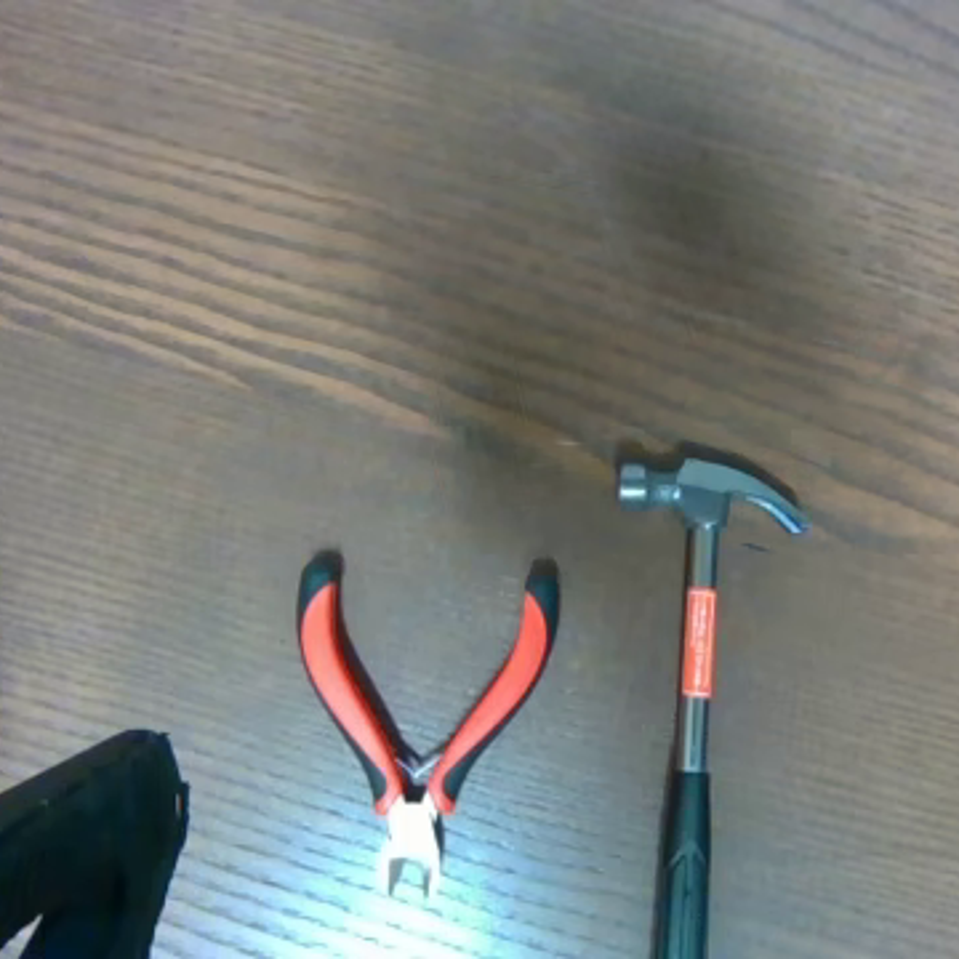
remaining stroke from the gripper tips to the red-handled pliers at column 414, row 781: 5 in.
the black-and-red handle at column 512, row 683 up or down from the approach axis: Down.
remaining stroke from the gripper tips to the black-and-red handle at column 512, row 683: 6 in.
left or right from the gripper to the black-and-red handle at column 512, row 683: Left.
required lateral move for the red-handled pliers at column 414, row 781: Left.
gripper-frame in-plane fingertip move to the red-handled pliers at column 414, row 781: Left by 2 in; down by 5 in.
